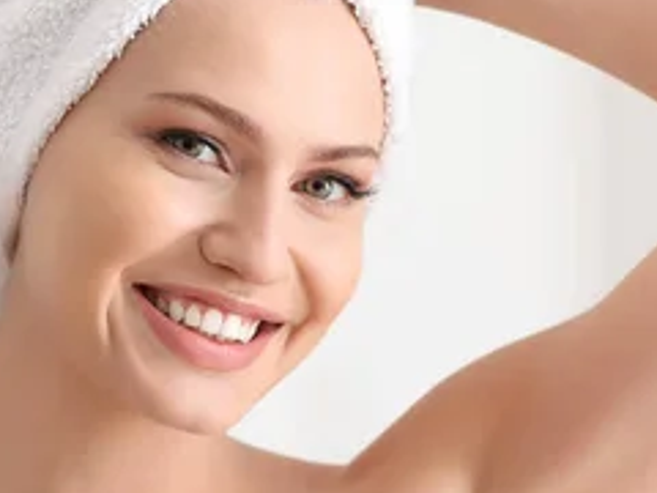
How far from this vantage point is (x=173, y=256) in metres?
0.79

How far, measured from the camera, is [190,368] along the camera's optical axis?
0.80 m

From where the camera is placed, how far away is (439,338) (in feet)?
7.33

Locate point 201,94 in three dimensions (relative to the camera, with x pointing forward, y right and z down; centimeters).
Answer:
(79, -4, -5)

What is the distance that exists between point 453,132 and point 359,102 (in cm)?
145

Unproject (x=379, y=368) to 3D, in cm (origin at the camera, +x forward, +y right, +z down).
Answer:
(210, 5, 12)

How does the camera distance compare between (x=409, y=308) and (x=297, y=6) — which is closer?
(x=297, y=6)

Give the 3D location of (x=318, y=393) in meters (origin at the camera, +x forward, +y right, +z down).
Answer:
(1.99, -0.01, 0.13)

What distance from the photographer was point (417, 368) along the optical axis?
218 centimetres

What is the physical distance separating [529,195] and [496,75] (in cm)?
21

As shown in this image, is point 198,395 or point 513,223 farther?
point 513,223

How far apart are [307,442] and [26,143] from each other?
1171 millimetres

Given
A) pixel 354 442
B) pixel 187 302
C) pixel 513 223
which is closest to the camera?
pixel 187 302

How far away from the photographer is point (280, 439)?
190cm

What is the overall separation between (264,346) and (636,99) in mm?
2116

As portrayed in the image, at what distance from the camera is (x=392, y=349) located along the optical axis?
2.13m

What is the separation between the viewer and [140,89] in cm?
80

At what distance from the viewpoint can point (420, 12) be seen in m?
2.19

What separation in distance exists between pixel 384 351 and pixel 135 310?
1.32m

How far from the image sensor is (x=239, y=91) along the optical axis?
0.79 metres

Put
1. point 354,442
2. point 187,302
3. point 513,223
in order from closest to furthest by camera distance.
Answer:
point 187,302
point 354,442
point 513,223

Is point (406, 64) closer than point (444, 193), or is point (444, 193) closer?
point (406, 64)

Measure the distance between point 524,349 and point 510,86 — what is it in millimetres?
1585
